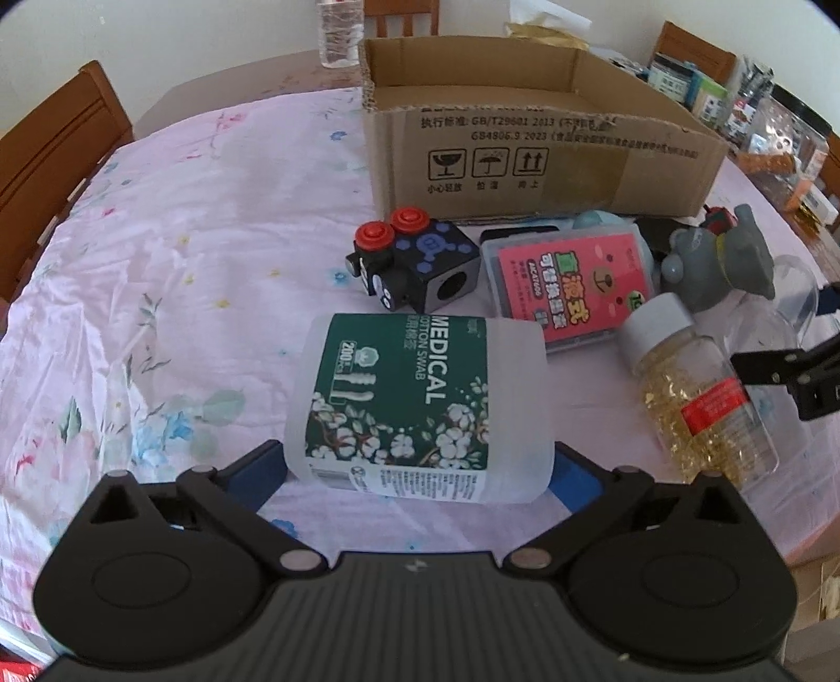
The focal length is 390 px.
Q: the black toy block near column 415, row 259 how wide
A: 5.4 centimeters
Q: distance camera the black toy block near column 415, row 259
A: 17.1 centimeters
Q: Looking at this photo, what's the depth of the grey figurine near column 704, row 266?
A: 15.5 centimeters
